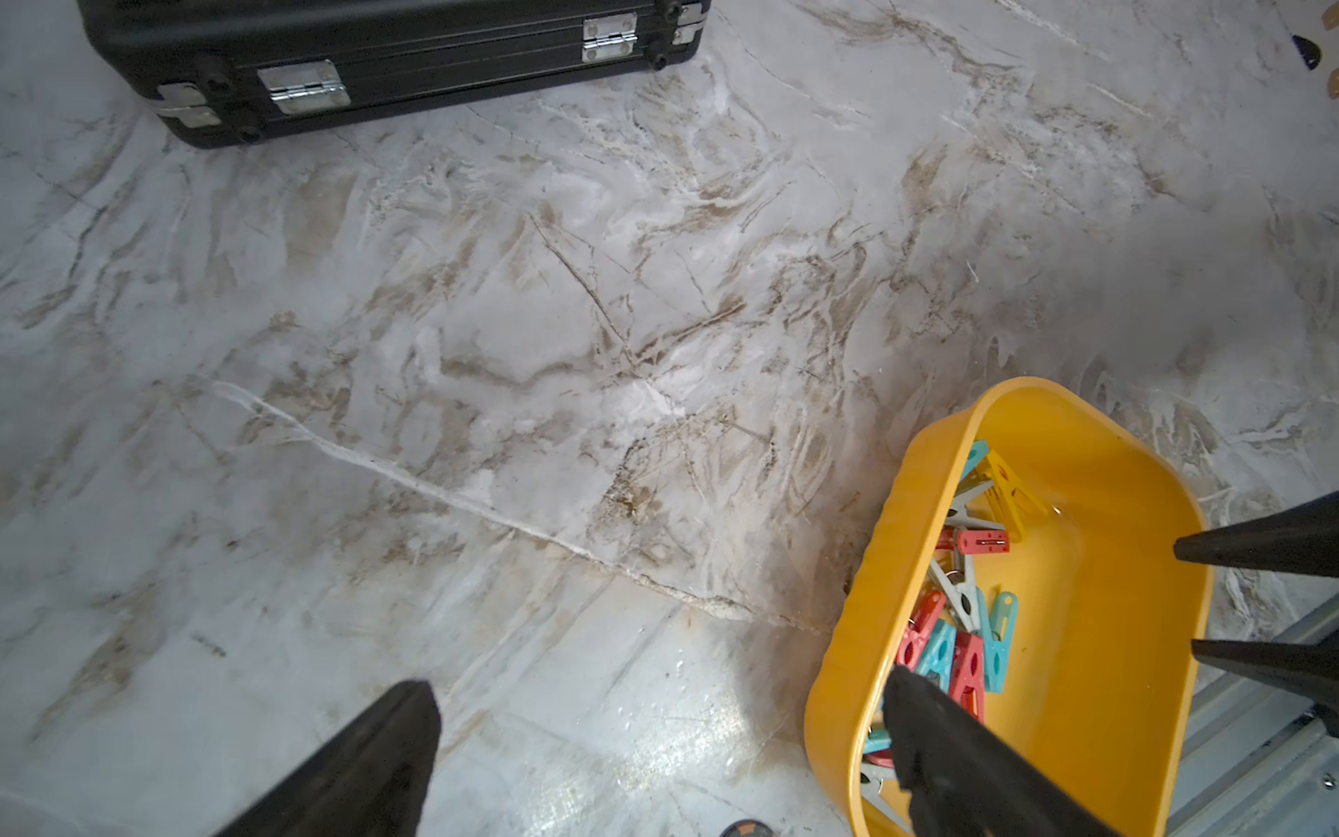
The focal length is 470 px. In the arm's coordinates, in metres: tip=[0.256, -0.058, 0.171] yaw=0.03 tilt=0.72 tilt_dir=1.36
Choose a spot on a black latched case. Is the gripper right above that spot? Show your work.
Black latched case: pixel (244, 71)
Spot straight below the gripper: (602, 604)
Offset right in the picture ≈ -0.168 m
Offset up in the picture ≈ 0.223 m
Picture right, in the arm's axes = (cos(yaw), sin(yaw)) = (cos(0.03), sin(0.03)) = (1.000, 0.030)
Picture up, in the arm's axes = (-sin(yaw), cos(yaw)) = (-0.030, 1.000)
Move = offset right × picture right + offset up × picture up = -0.168 × (1.000, 0.030) + 0.223 × (-0.030, 1.000) = (-0.175, 0.218) m
Target = tip + move = (0.256, -0.058) + (-0.175, 0.218) = (0.081, 0.160) m
Distance to move = √((-0.175)² + 0.218²) = 0.280 m
Lined up (within 0.02 m)? 0.280 ≥ 0.02, so no
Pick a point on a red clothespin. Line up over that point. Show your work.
Red clothespin: pixel (932, 605)
Spot straight below the gripper: (602, 604)
Offset right in the picture ≈ 0.193 m
Offset up in the picture ≈ -0.006 m
Picture right, in the arm's axes = (cos(yaw), sin(yaw)) = (cos(0.03), sin(0.03)) = (1.000, 0.030)
Picture up, in the arm's axes = (-sin(yaw), cos(yaw)) = (-0.030, 1.000)
Move = offset right × picture right + offset up × picture up = 0.193 × (1.000, 0.030) + (-0.006) × (-0.030, 1.000) = (0.193, 0.000) m
Target = tip + move = (0.256, -0.058) + (0.193, 0.000) = (0.449, -0.058) m
Distance to move = √(0.193² + 0.000²) = 0.193 m
Lined up before the move (within 0.02 m)? 0.193 ≥ 0.02, so no
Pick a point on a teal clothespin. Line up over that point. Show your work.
Teal clothespin: pixel (997, 635)
Spot straight below the gripper: (602, 604)
Offset right in the picture ≈ 0.242 m
Offset up in the picture ≈ -0.024 m
Picture right, in the arm's axes = (cos(yaw), sin(yaw)) = (cos(0.03), sin(0.03)) = (1.000, 0.030)
Picture up, in the arm's axes = (-sin(yaw), cos(yaw)) = (-0.030, 1.000)
Move = offset right × picture right + offset up × picture up = 0.242 × (1.000, 0.030) + (-0.024) × (-0.030, 1.000) = (0.243, -0.017) m
Target = tip + move = (0.256, -0.058) + (0.243, -0.017) = (0.499, -0.075) m
Distance to move = √(0.243² + (-0.017)²) = 0.244 m
Lined up before the move (within 0.02 m)? 0.244 ≥ 0.02, so no
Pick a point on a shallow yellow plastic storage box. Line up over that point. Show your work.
Shallow yellow plastic storage box: pixel (1090, 710)
Spot straight below the gripper: (602, 604)
Offset right in the picture ≈ 0.279 m
Offset up in the picture ≈ -0.060 m
Picture right, in the arm's axes = (cos(yaw), sin(yaw)) = (cos(0.03), sin(0.03)) = (1.000, 0.030)
Picture up, in the arm's axes = (-sin(yaw), cos(yaw)) = (-0.030, 1.000)
Move = offset right × picture right + offset up × picture up = 0.279 × (1.000, 0.030) + (-0.060) × (-0.030, 1.000) = (0.281, -0.052) m
Target = tip + move = (0.256, -0.058) + (0.281, -0.052) = (0.537, -0.110) m
Distance to move = √(0.281² + (-0.052)²) = 0.286 m
Lined up before the move (within 0.02 m)? 0.286 ≥ 0.02, so no
